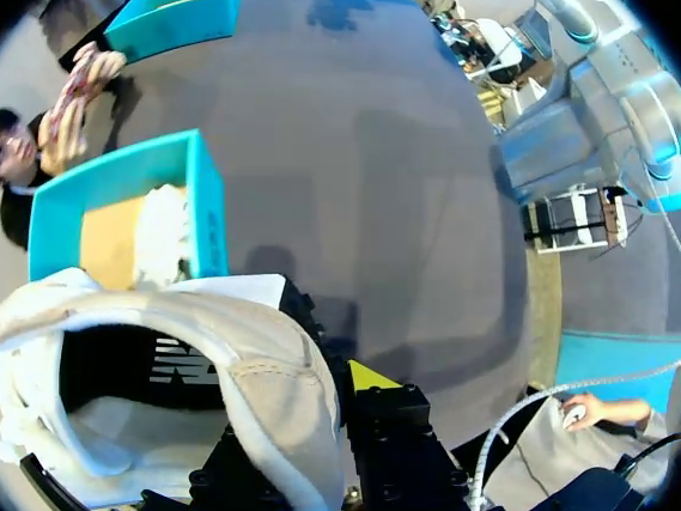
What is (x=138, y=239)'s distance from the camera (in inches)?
9.69

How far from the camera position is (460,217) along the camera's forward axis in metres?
0.457

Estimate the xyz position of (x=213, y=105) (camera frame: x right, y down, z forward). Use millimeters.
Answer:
(-228, -278, 363)

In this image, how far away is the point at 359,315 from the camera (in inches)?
15.14

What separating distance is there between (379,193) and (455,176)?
0.611 feet

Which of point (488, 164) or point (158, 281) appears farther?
point (488, 164)

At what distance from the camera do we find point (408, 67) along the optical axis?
48.7cm

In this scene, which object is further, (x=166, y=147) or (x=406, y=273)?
(x=406, y=273)

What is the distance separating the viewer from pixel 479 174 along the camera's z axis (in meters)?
0.489

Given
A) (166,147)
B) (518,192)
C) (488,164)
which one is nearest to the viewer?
(166,147)

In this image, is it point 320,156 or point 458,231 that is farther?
point 458,231

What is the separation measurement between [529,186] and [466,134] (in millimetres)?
505

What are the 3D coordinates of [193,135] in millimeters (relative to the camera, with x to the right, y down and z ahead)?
(-156, -131, 217)

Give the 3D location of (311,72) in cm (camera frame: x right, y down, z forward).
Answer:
(-5.4, -37.7, 41.8)

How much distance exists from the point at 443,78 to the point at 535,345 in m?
1.986

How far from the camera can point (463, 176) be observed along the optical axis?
1.556 ft

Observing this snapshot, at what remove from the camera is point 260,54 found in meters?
0.397

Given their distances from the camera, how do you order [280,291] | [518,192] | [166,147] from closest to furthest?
[280,291] < [166,147] < [518,192]

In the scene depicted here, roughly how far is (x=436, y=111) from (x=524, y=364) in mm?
648

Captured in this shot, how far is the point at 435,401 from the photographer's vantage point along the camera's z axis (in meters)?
0.400

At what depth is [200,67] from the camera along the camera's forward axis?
36.2 centimetres

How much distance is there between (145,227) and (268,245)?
7.15 inches

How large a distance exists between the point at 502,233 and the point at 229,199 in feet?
1.802
